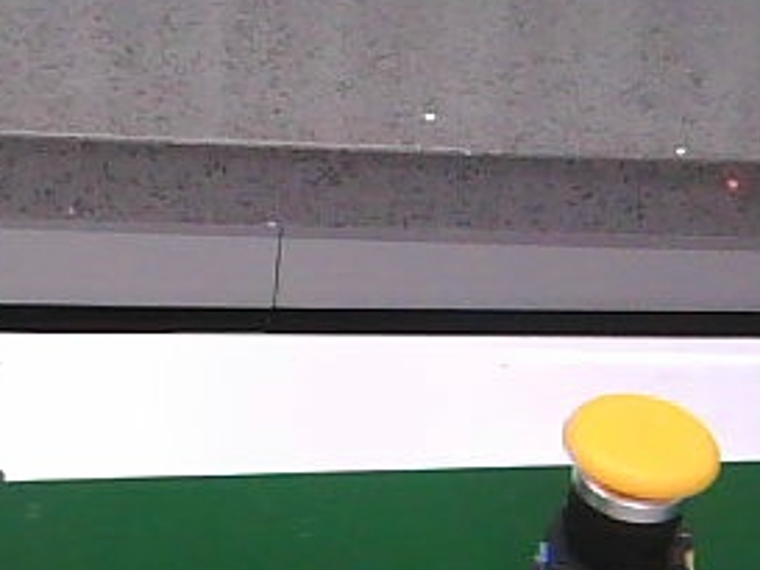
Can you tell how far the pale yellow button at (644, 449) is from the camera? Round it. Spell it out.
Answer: thirty-three centimetres
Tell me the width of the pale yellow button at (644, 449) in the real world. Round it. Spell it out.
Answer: four centimetres
